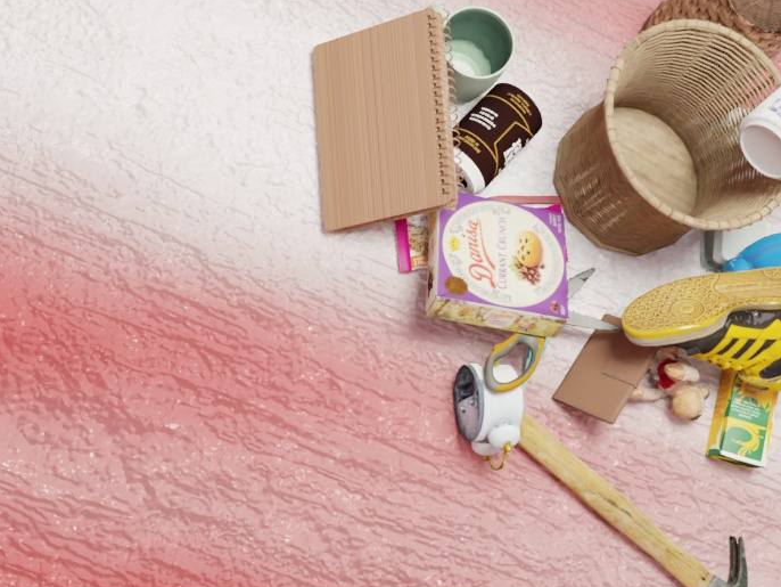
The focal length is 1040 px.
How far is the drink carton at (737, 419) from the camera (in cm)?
121.6
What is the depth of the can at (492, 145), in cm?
116.1
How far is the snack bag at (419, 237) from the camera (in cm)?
117.3
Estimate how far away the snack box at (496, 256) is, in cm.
111.6
